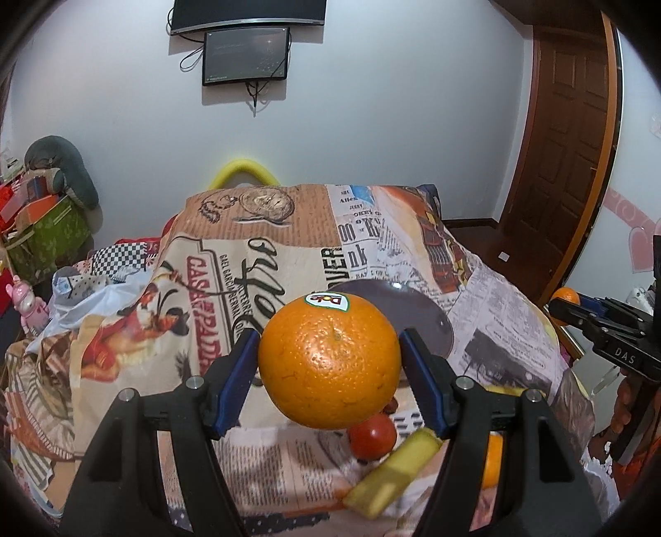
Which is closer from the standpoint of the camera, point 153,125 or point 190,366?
point 190,366

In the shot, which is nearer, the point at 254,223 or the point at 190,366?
the point at 190,366

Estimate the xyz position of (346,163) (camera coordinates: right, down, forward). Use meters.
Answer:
(0.086, -0.577, 1.351)

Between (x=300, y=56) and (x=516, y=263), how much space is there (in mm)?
1988

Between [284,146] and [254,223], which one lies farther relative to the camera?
[284,146]

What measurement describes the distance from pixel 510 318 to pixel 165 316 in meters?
0.548

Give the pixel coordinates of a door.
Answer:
(566,165)

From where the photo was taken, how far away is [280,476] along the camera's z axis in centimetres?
17.3

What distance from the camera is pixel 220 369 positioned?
7.8 cm

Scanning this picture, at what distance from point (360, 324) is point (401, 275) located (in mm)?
361

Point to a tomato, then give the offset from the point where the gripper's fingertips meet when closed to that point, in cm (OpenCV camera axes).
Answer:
(371,436), offset (3.5, 11.6, 5.7)

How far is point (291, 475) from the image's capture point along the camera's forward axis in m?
0.175

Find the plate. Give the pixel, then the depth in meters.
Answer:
[426,314], 0.362 meters

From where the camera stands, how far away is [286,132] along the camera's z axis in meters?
1.150

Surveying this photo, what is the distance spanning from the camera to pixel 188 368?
0.238 metres

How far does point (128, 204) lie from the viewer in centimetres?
104.3

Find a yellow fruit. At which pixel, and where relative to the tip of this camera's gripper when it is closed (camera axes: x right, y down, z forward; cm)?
[395,471], offset (5.6, 14.5, 3.2)

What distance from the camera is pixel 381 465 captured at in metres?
0.175

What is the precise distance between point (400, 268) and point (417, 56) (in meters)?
1.387

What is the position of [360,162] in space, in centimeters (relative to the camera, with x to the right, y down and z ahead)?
(16.9, -59.3, 137.2)

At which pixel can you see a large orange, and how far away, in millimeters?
(329, 359), 87 millimeters

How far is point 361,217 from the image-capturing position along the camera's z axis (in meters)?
0.561
